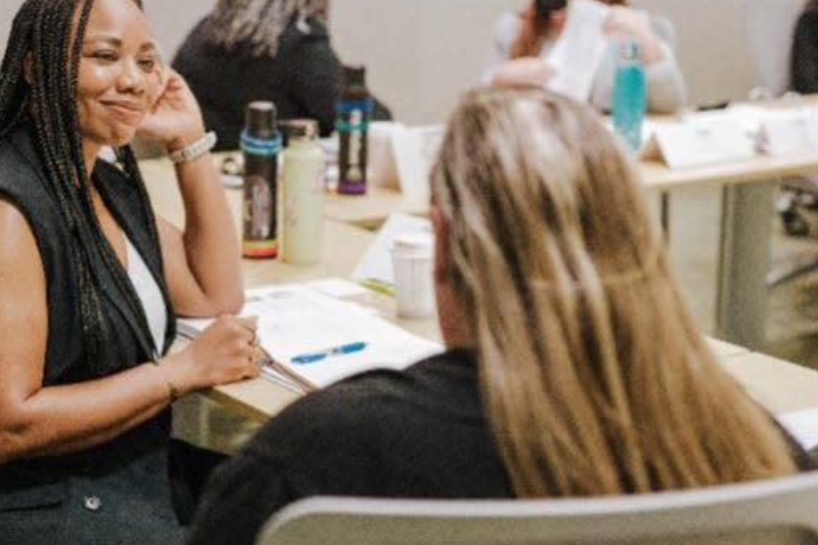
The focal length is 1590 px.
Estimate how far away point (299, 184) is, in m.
2.568
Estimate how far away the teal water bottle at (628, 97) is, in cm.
348.6
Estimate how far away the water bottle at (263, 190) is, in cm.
260.0
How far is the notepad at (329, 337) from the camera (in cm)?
214.1
